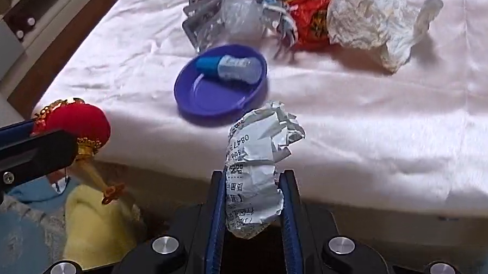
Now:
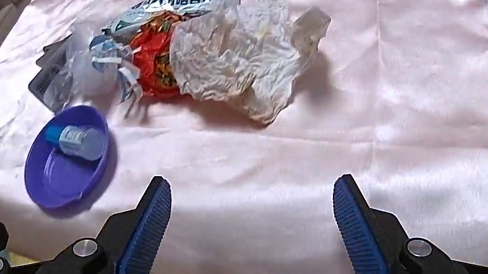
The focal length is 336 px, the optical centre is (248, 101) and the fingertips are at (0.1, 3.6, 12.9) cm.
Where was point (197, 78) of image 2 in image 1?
[348, 31]
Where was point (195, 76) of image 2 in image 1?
[346, 30]
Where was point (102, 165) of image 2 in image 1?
[260, 87]
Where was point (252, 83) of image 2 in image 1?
[386, 41]
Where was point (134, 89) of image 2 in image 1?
[290, 36]
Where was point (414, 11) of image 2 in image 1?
out of view
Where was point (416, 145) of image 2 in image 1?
out of view
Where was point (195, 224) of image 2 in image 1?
[342, 130]
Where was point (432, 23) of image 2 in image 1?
out of view
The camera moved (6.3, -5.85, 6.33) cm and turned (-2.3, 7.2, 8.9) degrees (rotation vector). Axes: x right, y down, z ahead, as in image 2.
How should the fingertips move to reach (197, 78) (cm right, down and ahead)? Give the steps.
Same point in image 1: (348, 31)
Lens distortion: small
With the camera's turn undone = (348, 31) rotated by (2.3, -7.2, -8.9) degrees = (292, 8)
Shift in x = 292 - 197 = 95 px
Pixels from centre = 292 - 248 = 44 px
Depth = (focal length * move right - pixels from centre * move ahead) / shift = (336 * 6.3 - 44 * 6.33) / 95 = (2116.8 - 278.52) / 95 = 1838.28 / 95 = 19.4 cm
Right of the camera = (x - centre x) * depth / focal length = (197 - 248) * 19.4 / 336 = -2.9 cm
Down from the camera = (y - centre y) * depth / focal length = (78 - 101) * 19.4 / 336 = -1.3 cm
From the fingertips = (right, down, depth) - fingertips = (-2.9, -1.3, 19.4) - (0.1, 3.6, 12.9) = (-3.0, -4.9, 6.5) cm
Between the fingers? no
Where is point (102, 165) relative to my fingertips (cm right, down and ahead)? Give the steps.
Same point in image 1: (260, 87)
Lens distortion: too large to triangulate
Depth ~ 18.7 cm
Right of the camera ~ -8.8 cm
Down from the camera ~ 3.9 cm
From the fingertips = (right, down, depth) - fingertips = (-8.8, 3.9, 18.7) - (0.1, 3.6, 12.9) = (-8.9, 0.3, 5.8) cm
Between the fingers? no
